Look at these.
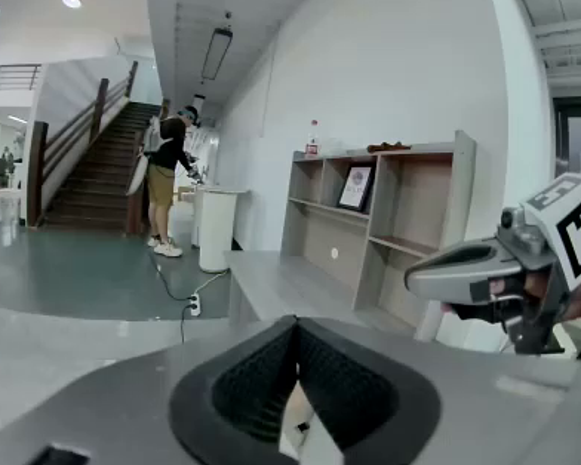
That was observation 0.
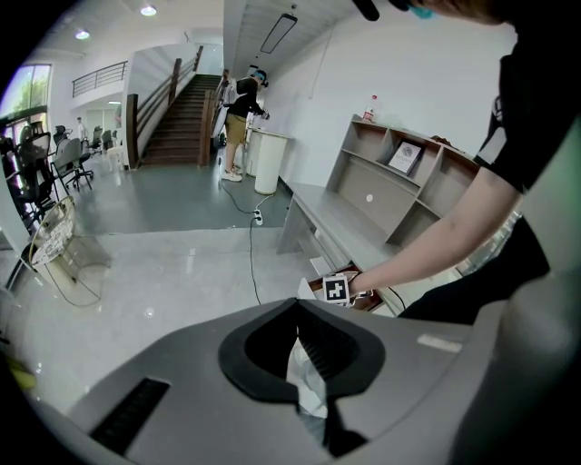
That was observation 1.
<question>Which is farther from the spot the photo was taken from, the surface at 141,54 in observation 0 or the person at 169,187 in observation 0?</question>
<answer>The surface at 141,54 in observation 0</answer>
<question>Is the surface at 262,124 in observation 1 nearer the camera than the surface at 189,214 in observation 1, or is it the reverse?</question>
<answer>The surface at 189,214 in observation 1</answer>
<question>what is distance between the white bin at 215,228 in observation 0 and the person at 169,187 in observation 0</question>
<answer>2.5 feet</answer>
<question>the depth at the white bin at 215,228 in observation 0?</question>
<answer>6.2 feet</answer>
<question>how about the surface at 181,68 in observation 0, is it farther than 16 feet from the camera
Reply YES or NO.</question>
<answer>NO</answer>
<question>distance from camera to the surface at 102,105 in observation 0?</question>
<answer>10.7 feet</answer>
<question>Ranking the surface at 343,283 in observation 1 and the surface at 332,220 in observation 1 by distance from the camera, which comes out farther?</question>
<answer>The surface at 332,220 in observation 1</answer>
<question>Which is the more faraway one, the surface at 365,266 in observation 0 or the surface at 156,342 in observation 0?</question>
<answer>The surface at 156,342 in observation 0</answer>
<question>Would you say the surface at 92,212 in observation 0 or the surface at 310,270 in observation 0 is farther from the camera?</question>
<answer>The surface at 92,212 in observation 0</answer>
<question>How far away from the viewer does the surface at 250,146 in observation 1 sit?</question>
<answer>6.2 feet</answer>
